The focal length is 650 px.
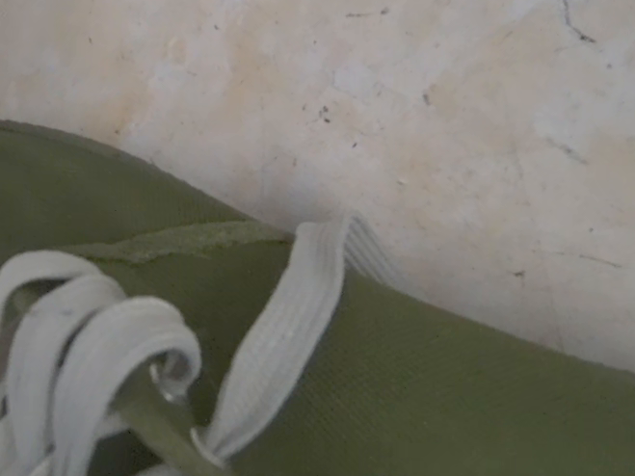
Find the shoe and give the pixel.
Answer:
(453, 391)

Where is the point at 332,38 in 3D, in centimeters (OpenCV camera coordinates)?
(0.3, -4.7, 16.4)

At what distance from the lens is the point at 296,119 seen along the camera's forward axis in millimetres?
167

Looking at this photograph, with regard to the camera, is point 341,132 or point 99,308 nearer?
point 99,308

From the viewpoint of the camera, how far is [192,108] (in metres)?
0.170

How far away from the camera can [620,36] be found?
0.156m

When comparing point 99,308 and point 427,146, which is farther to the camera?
point 427,146

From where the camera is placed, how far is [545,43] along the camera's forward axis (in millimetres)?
158

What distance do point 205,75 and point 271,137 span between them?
2.4 centimetres

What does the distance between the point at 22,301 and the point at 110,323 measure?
23mm

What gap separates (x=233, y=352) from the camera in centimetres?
11.6

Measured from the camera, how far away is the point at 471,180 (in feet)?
0.531

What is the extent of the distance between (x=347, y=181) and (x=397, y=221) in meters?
0.015

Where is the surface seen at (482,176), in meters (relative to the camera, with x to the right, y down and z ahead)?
(0.037, -0.014, 0.161)

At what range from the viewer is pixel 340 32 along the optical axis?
0.538 ft

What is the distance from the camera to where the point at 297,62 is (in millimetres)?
166

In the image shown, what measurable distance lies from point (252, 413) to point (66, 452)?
29mm
